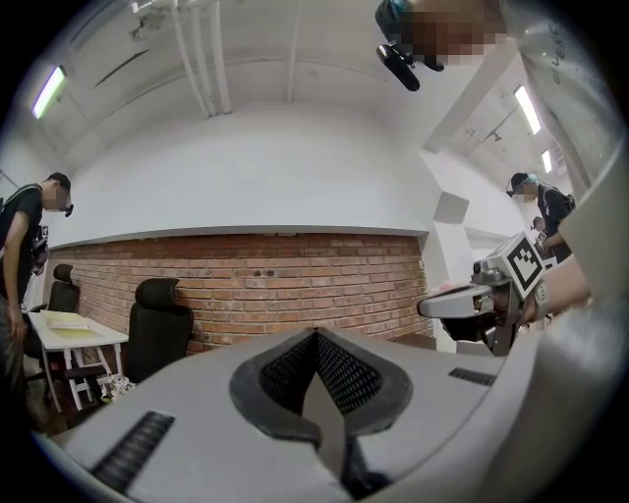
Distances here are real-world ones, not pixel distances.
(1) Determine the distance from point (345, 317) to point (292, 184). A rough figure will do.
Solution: 86 cm
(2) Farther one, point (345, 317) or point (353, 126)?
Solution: point (353, 126)
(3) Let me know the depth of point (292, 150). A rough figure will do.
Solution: 96 cm
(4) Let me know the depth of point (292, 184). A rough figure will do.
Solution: 86 cm
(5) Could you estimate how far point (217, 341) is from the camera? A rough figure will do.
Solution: 65 cm
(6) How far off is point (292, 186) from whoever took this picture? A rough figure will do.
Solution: 86 cm
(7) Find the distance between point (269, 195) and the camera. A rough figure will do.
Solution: 81 cm
